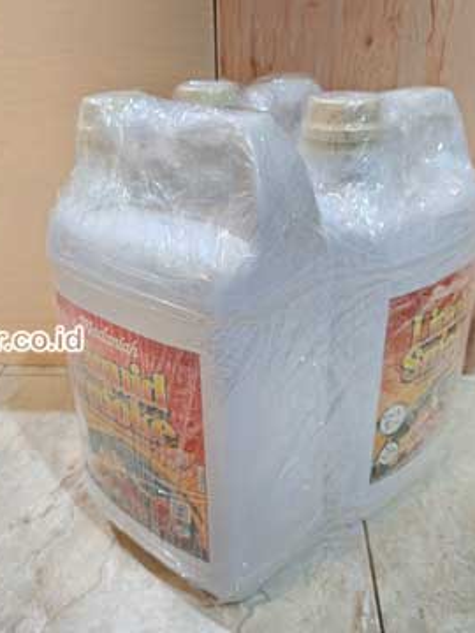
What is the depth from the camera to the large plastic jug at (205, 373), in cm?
40.8
